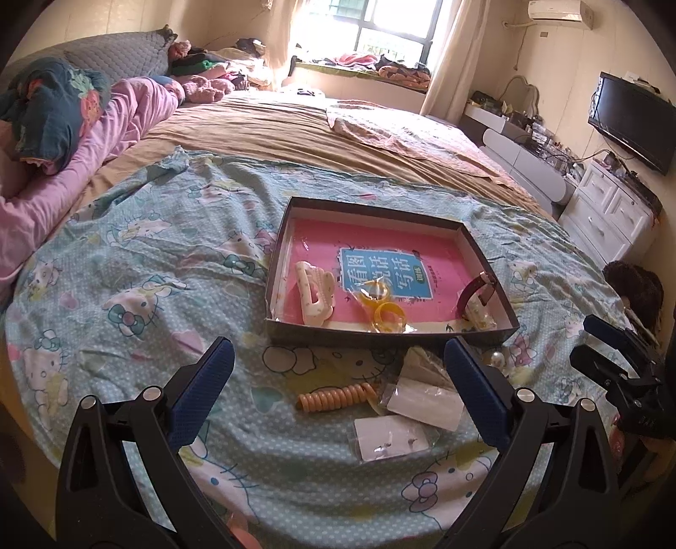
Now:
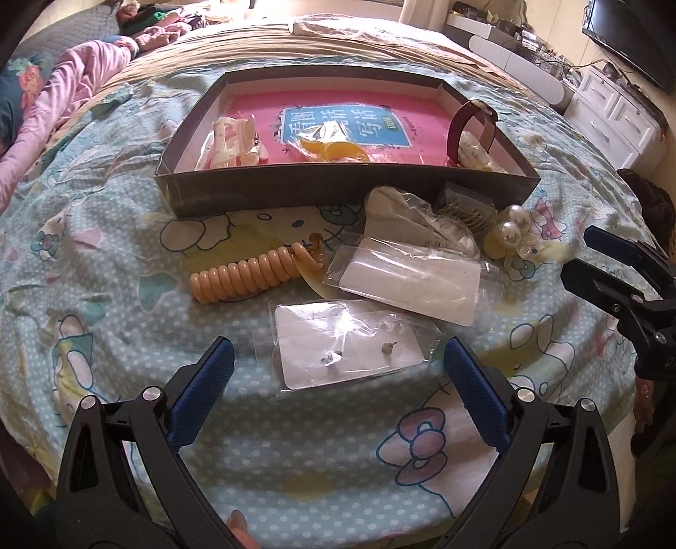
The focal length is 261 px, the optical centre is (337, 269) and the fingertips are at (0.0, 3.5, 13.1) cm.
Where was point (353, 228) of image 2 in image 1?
[391, 366]
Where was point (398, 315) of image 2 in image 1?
[417, 425]
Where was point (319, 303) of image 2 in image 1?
[376, 417]
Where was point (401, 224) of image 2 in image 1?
[423, 372]
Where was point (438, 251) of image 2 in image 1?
[442, 389]
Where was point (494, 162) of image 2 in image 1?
[489, 315]
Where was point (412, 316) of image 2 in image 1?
[424, 425]
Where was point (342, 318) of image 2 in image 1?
[389, 426]
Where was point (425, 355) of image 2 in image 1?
[430, 445]
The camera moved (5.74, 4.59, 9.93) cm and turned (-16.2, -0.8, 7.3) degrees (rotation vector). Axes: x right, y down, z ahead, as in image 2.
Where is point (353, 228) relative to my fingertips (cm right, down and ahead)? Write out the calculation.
In image 1: (391, 366)
Lens distortion: too large to triangulate
Depth ≈ 16.6 cm
Right of the camera = (x - centre x) × depth / focal length = (353 - 337) × 16.6 / 261 = 1.0 cm
Down from the camera = (y - centre y) × depth / focal length = (228 - 269) × 16.6 / 261 = -2.6 cm
From the fingertips = (right, down, depth) - fingertips = (1.0, -2.6, 16.6) - (0.0, 3.5, 13.1) = (1.0, -6.1, 3.5) cm
Between the fingers? no
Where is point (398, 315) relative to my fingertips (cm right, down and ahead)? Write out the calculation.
In image 1: (417, 425)
Lens distortion: too large to triangulate
Depth ≈ 12.0 cm
Right of the camera = (x - centre x) × depth / focal length = (398 - 337) × 12.0 / 261 = 2.8 cm
Down from the camera = (y - centre y) × depth / focal length = (315 - 269) × 12.0 / 261 = 2.1 cm
From the fingertips = (right, down, depth) - fingertips = (2.8, 2.1, 12.0) - (0.0, 3.5, 13.1) = (2.8, -1.4, -1.1) cm
Between the fingers? maybe
